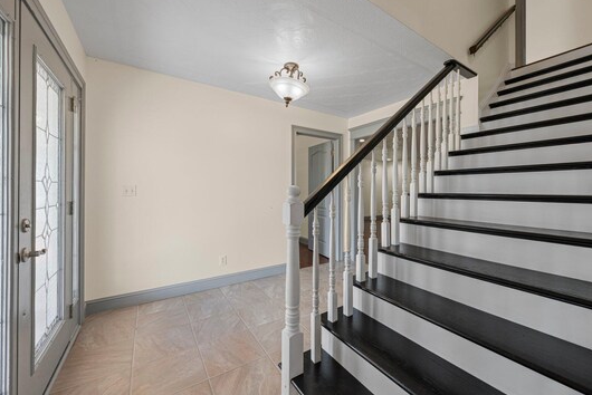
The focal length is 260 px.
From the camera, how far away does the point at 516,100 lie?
7.11ft

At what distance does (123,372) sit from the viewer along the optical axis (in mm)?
1772

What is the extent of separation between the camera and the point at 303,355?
4.70ft

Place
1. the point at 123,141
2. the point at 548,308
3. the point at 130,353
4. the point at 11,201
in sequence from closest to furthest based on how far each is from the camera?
the point at 548,308 → the point at 11,201 → the point at 130,353 → the point at 123,141

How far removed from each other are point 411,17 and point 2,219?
262cm

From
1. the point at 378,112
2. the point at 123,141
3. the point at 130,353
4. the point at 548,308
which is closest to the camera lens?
the point at 548,308

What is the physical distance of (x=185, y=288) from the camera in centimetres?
289

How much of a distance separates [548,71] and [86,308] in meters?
4.82

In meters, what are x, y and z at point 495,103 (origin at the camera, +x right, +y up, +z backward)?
(1.96, 0.92, -2.33)

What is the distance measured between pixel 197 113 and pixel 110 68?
2.62 ft

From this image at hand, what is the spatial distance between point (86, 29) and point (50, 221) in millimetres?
1420

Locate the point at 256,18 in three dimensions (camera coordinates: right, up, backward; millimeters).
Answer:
(-265, 1259, -1789)

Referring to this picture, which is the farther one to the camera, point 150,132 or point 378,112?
point 378,112

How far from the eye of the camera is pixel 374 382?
3.91 feet

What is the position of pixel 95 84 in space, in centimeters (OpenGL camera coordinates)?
(-178, 103, -246)

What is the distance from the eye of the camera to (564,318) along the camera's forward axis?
3.06ft

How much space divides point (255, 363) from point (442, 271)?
1.34 m

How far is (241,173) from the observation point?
3204 millimetres

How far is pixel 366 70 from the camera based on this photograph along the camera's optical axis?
2482 mm

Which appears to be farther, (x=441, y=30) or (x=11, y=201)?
(x=441, y=30)

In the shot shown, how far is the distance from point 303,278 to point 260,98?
234 cm

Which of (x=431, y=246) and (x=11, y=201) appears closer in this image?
(x=11, y=201)

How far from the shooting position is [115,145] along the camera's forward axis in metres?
2.55
